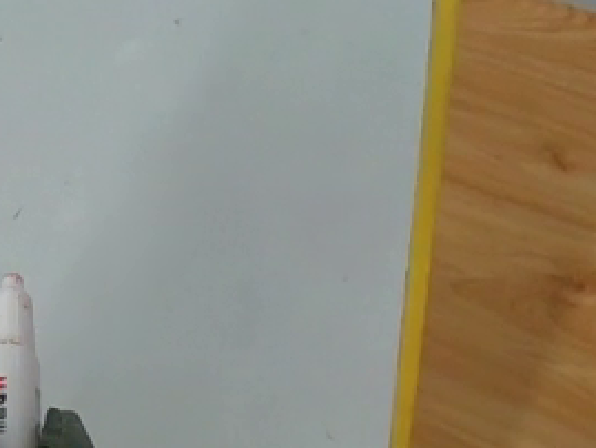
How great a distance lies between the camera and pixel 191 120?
9.80 inches

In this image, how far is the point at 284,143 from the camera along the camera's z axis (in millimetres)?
254

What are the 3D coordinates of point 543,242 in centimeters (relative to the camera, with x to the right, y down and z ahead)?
(10.4, 1.0, 46.1)

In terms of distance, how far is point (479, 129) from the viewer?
1.609 ft

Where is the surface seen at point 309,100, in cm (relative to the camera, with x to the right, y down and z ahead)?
(0.1, -3.0, 25.0)

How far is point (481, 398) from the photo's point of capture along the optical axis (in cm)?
42.3

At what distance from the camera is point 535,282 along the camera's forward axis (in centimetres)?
45.2

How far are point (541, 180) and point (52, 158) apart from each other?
0.931 feet

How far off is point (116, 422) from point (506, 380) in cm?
20.0

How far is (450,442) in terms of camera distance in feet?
1.354

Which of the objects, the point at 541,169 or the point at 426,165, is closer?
the point at 426,165

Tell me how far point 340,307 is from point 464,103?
24.7 centimetres

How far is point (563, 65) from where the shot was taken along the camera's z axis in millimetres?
511

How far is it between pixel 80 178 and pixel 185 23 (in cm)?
4.9

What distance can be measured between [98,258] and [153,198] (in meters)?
0.024

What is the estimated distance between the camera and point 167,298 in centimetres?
26.8

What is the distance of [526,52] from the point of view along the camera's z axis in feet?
1.685

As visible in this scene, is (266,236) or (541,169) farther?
(541,169)

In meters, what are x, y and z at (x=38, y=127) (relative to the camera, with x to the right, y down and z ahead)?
(-0.068, -0.026, 0.248)

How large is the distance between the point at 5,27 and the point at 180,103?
1.91 inches
